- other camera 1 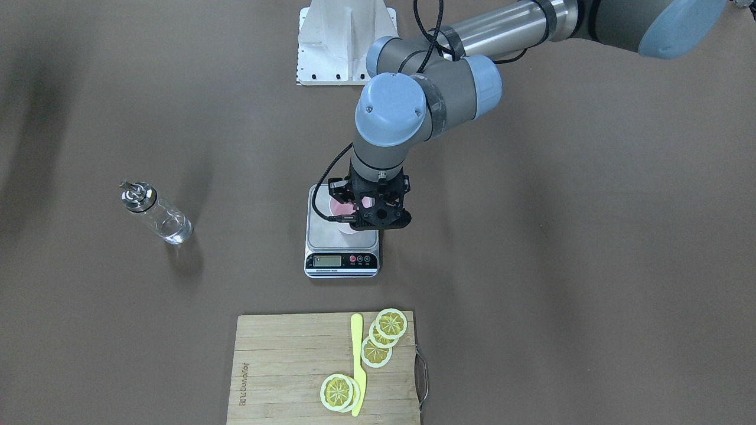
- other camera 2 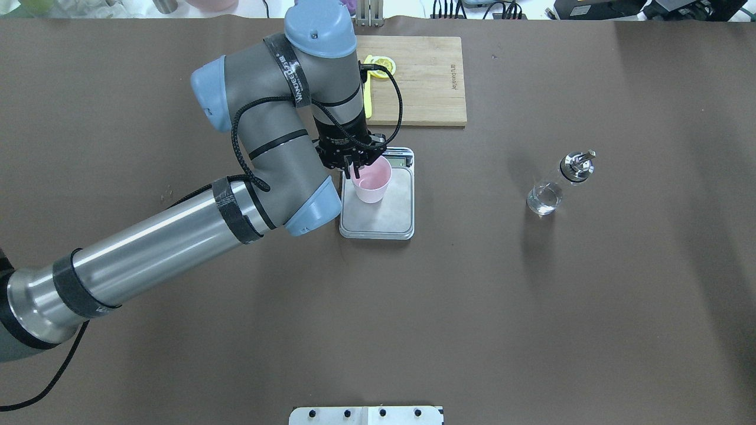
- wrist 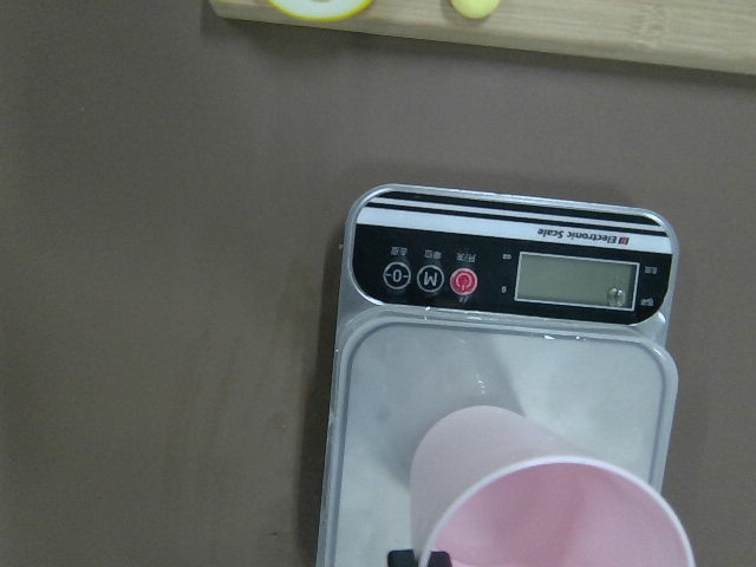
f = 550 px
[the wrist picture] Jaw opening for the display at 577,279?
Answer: 2.1 centimeters.
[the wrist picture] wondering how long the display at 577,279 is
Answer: 5.4 centimeters.
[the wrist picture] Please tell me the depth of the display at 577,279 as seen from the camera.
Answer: 24.1 centimeters.
